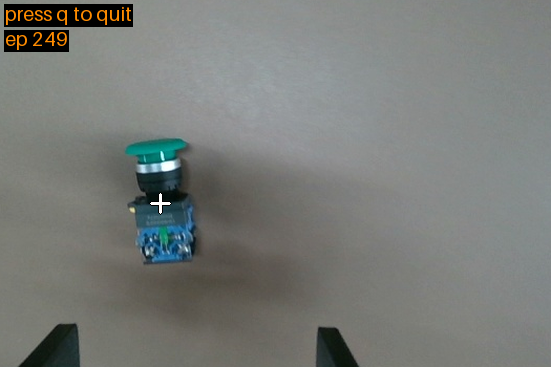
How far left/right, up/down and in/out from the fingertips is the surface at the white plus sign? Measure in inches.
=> 1.2 to the left, 1.6 up and 3.9 forward
